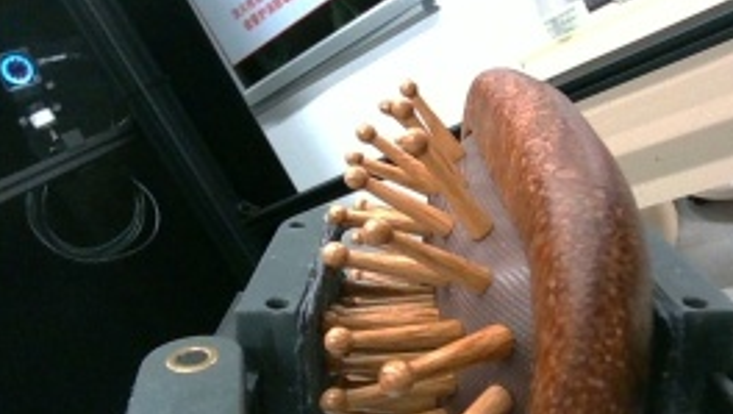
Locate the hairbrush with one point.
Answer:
(556, 304)

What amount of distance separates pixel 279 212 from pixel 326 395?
4.282 feet

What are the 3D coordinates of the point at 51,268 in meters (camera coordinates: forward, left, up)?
(1.287, 0.649, -0.127)

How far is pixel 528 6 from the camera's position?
138.7cm

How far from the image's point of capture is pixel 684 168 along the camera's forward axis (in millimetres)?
1214

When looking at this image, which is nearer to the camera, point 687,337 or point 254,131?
point 687,337

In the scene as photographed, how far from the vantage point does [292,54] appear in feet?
4.882

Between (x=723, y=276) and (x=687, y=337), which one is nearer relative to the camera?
(x=687, y=337)

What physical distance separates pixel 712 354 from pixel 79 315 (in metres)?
1.400

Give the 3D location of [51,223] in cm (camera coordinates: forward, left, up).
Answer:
(131.0, 65.9, -3.6)

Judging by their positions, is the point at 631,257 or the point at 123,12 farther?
the point at 123,12

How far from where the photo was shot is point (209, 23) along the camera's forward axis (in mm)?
1558

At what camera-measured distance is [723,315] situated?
7.6 cm

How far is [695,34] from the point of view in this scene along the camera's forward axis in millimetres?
816

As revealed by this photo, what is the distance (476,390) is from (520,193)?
2.9 centimetres

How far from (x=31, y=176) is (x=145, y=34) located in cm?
39.9

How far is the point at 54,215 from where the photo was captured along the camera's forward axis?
4.329 feet

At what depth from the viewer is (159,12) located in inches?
54.40
